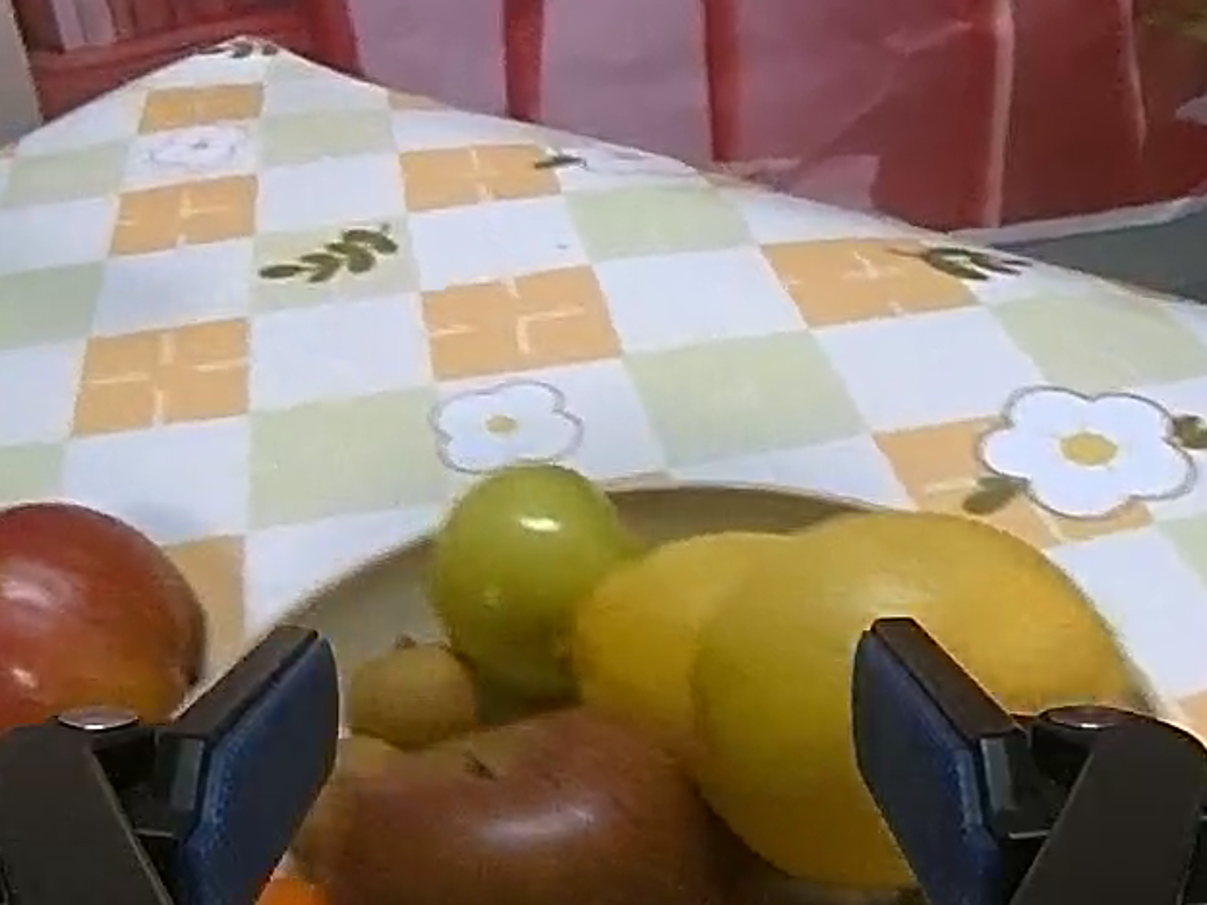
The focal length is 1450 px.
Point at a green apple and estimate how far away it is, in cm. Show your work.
Pixel: (527, 544)
Opposite edges: (479, 672), (568, 470)
Span in pixels = √((568 − 479)² + (672 − 470)²) = 221 px
Real span ≈ 4.5 cm
Distance = focal length × real span / span in pixels = 1450 × 4.5 / 221 = 29.5 cm
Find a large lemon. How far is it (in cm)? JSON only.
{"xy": [774, 666], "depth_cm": 19.6}
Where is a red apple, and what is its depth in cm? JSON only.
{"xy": [55, 604], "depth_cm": 26.9}
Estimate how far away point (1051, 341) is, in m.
0.410
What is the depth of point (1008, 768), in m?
0.098
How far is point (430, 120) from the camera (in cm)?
58.8
